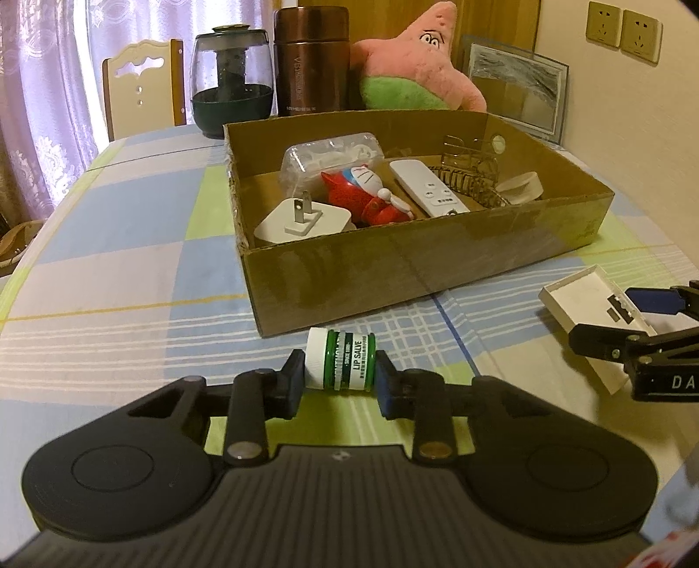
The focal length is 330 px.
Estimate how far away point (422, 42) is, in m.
0.391
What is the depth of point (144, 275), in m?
0.214
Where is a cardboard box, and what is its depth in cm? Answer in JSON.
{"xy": [316, 281], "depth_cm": 16.4}
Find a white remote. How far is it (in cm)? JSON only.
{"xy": [416, 178], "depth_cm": 29.3}
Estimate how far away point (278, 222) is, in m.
0.215
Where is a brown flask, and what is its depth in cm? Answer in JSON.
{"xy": [311, 36], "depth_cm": 34.5}
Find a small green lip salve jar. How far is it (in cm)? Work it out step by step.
Location: (340, 359)
Opposite edges: (337, 390), (342, 331)
Size in the image = sqrt((342 - 337)**2 + (390 - 331)**2) = 59 px
Physical size ~ 2.8 cm
Depth = focal length * physical size / size in the image = 330 * 2.8 / 59 = 15.7 cm
